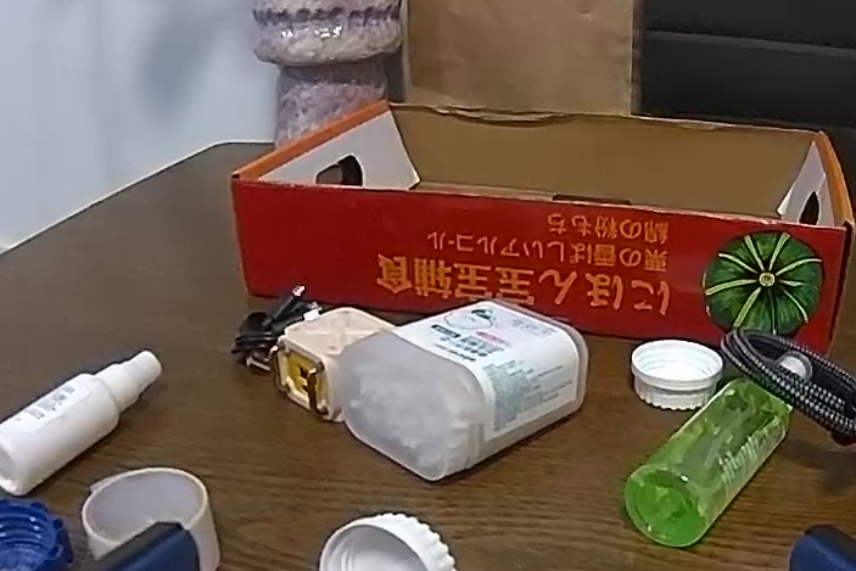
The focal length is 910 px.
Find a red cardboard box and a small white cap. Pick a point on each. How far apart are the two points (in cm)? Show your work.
Red cardboard box: at (546, 262), depth ≈ 45.7 cm
Small white cap: at (676, 374), depth ≈ 39.6 cm
Gap in the image plane ≈ 7.6 cm
Depth gap = 45.7 - 39.6 = 6.1 cm
Distance = sqrt(gap in the image plane^2 + depth gap^2) = sqrt(7.6^2 + 6.1^2) = 9.7 cm
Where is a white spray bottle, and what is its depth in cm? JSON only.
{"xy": [71, 423], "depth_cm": 34.3}
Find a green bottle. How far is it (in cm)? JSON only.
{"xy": [704, 463], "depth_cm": 30.5}
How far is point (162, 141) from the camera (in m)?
0.958
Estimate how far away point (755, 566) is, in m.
0.297
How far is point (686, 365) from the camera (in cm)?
40.1
